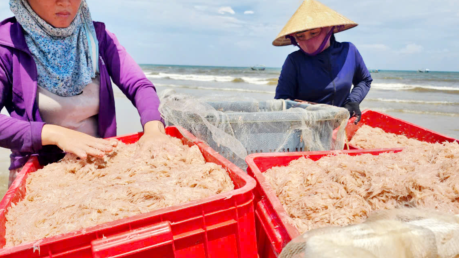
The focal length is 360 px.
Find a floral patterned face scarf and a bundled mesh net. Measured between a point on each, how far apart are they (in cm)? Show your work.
Floral patterned face scarf: pixel (58, 46), depth ≈ 119.3 cm
Bundled mesh net: pixel (255, 124), depth ≈ 126.9 cm
Gap across the image ≈ 70.4 cm
Depth gap = 126.9 - 119.3 = 7.6 cm
Straight-line distance = √(gap across the image² + depth gap²) = √(70.4² + 7.6²) = 70.8 cm
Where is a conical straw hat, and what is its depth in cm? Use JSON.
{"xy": [312, 21], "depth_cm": 165.3}
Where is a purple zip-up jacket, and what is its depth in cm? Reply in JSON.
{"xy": [19, 93], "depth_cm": 113.7}
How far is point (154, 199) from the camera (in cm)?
84.9
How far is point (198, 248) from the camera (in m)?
0.766
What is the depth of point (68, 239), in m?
0.682
